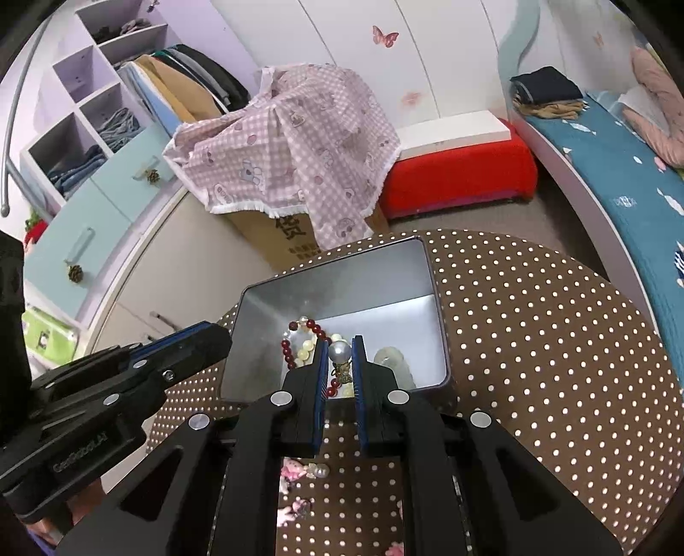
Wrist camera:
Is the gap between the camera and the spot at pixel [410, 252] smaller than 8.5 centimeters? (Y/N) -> N
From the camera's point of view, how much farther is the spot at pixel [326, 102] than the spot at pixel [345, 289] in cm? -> roughly 52.6 centimeters
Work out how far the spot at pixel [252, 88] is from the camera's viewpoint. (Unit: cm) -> roughly 101.6 centimeters
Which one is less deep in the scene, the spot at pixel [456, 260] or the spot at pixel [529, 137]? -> the spot at pixel [456, 260]
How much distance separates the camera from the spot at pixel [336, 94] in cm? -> roughly 79.7 centimeters
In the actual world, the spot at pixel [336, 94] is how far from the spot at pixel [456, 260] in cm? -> roughly 90.8 centimeters
